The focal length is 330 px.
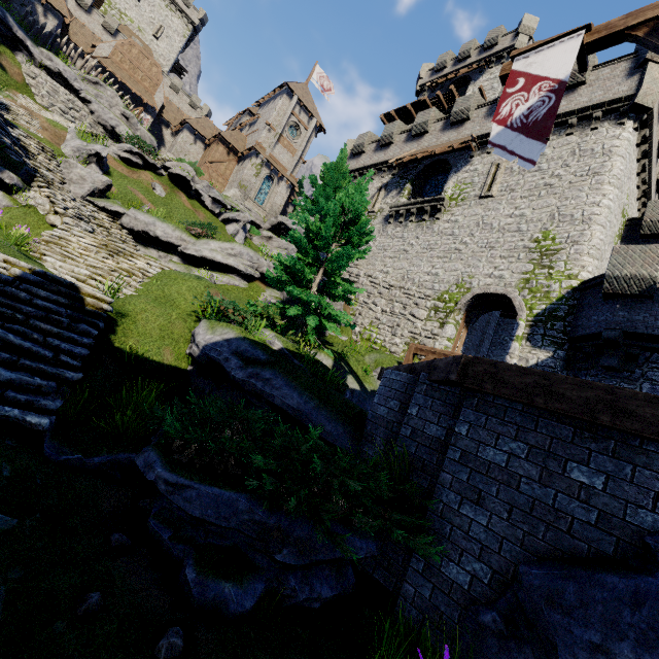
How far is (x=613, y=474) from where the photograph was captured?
3.51 meters

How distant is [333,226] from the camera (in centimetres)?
1289

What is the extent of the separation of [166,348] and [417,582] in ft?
26.3

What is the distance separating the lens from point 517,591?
11.6 feet

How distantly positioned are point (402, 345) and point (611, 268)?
906 centimetres

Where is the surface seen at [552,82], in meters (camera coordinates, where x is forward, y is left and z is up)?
(5.55, -3.76, 4.16)

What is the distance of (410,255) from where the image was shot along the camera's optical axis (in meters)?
20.6

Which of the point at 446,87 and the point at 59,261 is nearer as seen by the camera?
the point at 59,261

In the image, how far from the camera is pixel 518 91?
5965mm

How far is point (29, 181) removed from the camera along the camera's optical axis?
1342cm

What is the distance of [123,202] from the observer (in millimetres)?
18672

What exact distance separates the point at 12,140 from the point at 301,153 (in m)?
32.5

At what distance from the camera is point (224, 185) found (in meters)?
38.5

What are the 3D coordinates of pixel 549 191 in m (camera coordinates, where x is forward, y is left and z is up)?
(16.31, -10.88, 6.86)

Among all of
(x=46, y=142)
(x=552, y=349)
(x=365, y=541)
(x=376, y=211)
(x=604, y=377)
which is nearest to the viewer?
(x=365, y=541)

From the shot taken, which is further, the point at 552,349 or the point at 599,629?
the point at 552,349

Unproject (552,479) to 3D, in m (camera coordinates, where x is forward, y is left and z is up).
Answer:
(3.81, -2.58, -1.73)

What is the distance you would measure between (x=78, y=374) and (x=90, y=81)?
3152 cm

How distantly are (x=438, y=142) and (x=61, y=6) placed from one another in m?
35.8

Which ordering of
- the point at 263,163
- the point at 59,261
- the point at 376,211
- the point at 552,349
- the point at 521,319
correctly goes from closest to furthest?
the point at 59,261 < the point at 552,349 < the point at 521,319 < the point at 376,211 < the point at 263,163

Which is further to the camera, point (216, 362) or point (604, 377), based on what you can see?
point (604, 377)

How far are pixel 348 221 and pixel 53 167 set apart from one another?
14.5 meters

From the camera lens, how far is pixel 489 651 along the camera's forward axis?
3455 millimetres
